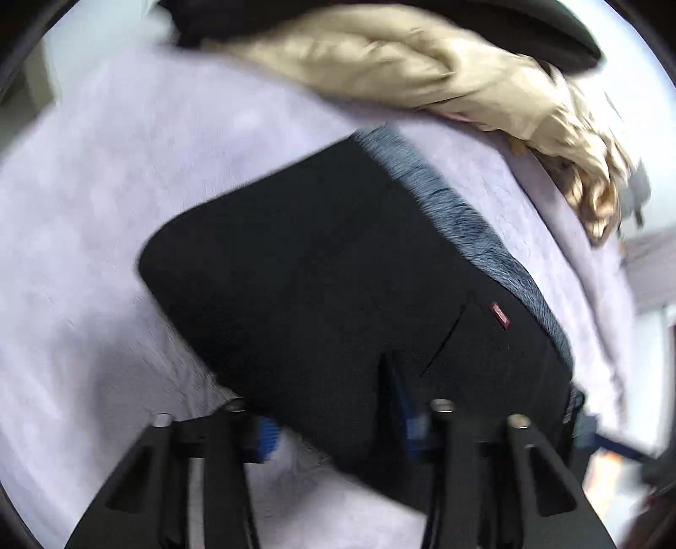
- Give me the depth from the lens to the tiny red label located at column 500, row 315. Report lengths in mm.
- Roughly 151 mm
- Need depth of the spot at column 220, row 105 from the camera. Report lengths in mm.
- Roughly 114 mm
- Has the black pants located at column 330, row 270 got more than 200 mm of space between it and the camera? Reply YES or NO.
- NO
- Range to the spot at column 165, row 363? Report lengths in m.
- Roughly 0.089 m
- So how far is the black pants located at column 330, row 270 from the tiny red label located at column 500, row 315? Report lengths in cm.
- Roughly 12.0 cm
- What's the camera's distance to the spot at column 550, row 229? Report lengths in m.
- Roughly 0.246 m
